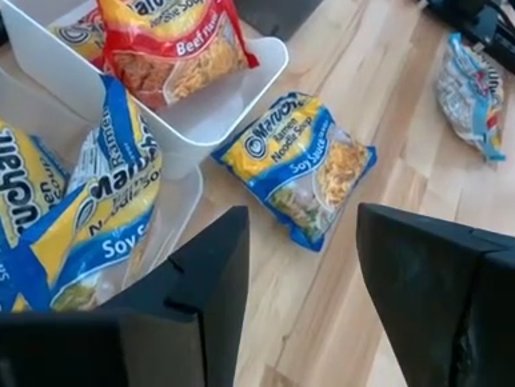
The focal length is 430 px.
If a grasp were aimed at the exact centre of this view, on which side of the red-trimmed packet at pixel 174,39 would the gripper close, left or right? Answer in JSON.

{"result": "right"}

Does a tool sliding straight from the red-trimmed packet at pixel 174,39 to the blue packet at pixel 299,162 move toward the image's right edge? Answer in JSON.

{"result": "yes"}

